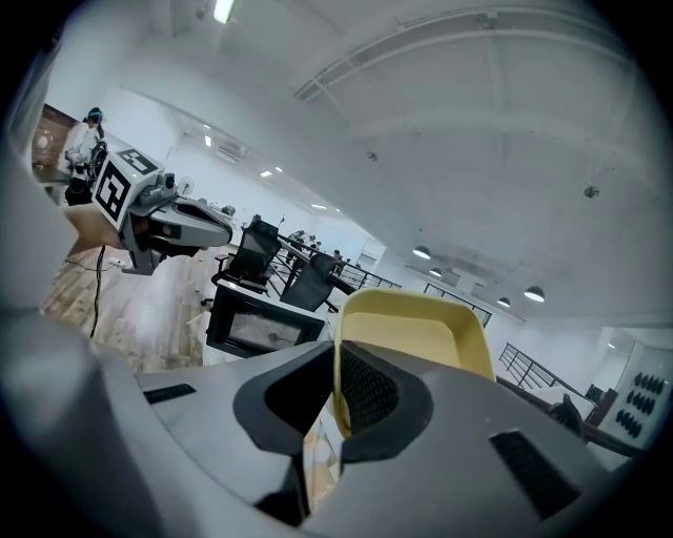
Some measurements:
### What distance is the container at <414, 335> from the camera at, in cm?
approx. 15.1 cm

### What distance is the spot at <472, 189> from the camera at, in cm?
approx. 246.6 cm

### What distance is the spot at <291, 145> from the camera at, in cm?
approx. 256.6 cm

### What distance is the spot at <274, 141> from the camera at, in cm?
approx. 234.8 cm

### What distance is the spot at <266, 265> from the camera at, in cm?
approx. 196.9 cm

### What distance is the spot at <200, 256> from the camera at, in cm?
approx. 273.1 cm

